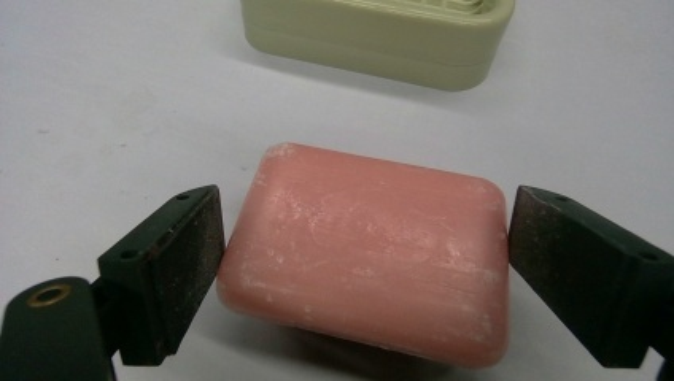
how far away is point x=296, y=232 from the camera in this shot
A) 17.6 centimeters
B) 8.2 centimeters
C) 37.7 centimeters
D) 80.7 centimeters

B) 8.2 centimeters

8 centimeters — is point x=334, y=54 closer than that to the camera?
A) No
B) Yes

A) No

So how far away from us is point x=358, y=346 in this picture?
A) 5.5 centimeters
B) 3.0 centimeters
C) 10.1 centimeters
D) 18.7 centimeters

C) 10.1 centimeters

I need to know which is nearer the camera, point x=126, y=81 or point x=83, y=210.
A) point x=83, y=210
B) point x=126, y=81

A) point x=83, y=210

What's the distance to the dish @ x=382, y=35 from the camera position?
A) 21.2 centimeters
B) 14.5 centimeters

B) 14.5 centimeters

Could you tell me how far apart the dish @ x=382, y=35 and point x=358, y=346 really are?
A) 2.5 centimeters
B) 12.0 centimeters
C) 26.1 centimeters
D) 5.5 centimeters

B) 12.0 centimeters

What distance is point x=118, y=208 from the camera at?
A) 13.0 centimeters
B) 6.8 centimeters

A) 13.0 centimeters

